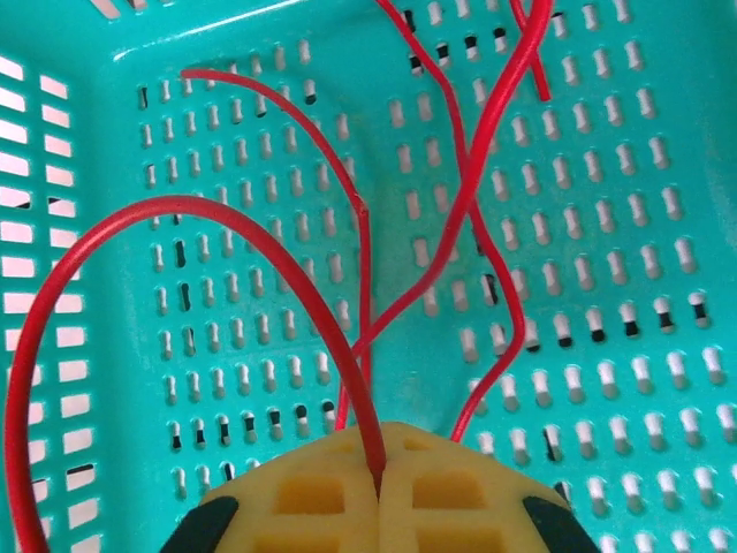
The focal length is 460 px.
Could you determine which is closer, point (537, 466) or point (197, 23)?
point (537, 466)

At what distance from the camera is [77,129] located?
155mm

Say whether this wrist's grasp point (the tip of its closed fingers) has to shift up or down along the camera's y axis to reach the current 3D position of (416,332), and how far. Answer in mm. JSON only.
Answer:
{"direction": "up", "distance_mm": 19}

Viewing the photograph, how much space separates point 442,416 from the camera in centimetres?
13.2

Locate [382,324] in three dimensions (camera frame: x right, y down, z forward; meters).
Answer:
(0.004, 0.013, 0.139)

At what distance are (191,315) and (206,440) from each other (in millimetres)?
41

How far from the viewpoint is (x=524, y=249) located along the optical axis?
0.132m

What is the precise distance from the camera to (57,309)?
140 mm

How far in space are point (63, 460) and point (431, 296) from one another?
0.118 m

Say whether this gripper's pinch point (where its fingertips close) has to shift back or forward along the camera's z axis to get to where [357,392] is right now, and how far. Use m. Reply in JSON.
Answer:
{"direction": "back", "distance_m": 0.023}

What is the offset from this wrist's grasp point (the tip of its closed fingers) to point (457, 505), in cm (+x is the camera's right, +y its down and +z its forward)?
(1.2, 0.1, -2.1)

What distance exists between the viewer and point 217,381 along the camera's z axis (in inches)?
5.87

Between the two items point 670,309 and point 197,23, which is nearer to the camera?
point 670,309

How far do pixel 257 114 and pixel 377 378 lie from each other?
98mm

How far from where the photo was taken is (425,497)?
2.81 inches

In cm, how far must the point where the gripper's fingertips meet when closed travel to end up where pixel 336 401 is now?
4.8

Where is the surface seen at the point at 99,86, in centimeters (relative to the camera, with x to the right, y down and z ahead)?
(-9.5, -6.9, 16.0)

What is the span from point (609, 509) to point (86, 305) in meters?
0.169

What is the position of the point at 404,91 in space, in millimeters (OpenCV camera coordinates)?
(12, -61, 145)

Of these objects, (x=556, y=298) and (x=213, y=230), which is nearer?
(x=556, y=298)

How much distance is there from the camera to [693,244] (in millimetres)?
123

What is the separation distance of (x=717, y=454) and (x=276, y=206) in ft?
0.470

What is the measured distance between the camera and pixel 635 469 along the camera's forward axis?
12.1cm

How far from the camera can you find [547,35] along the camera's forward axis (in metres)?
0.137

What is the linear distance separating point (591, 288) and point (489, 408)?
0.044m
